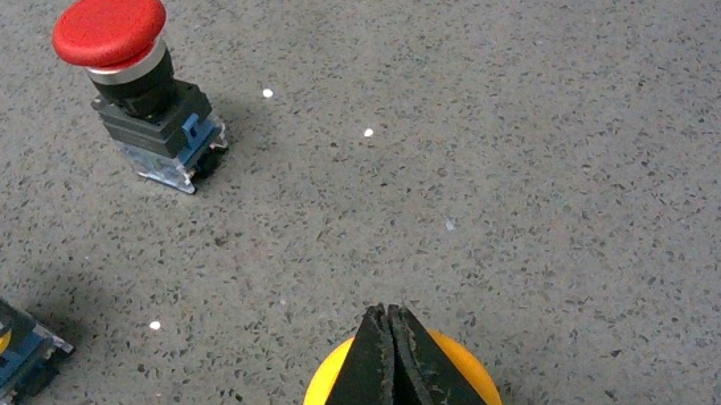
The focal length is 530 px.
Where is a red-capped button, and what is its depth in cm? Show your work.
Location: (109, 28)
Endpoints: (54, 27), (162, 27)
Apparent span = 162 - 54 = 108 px
Physical span ~ 3.7 cm
Distance = focal length * physical span / apparent span = 530 * 3.7 / 108 = 18.2 cm
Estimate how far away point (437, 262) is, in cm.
19.5
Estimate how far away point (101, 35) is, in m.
0.17
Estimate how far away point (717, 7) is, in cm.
25.0
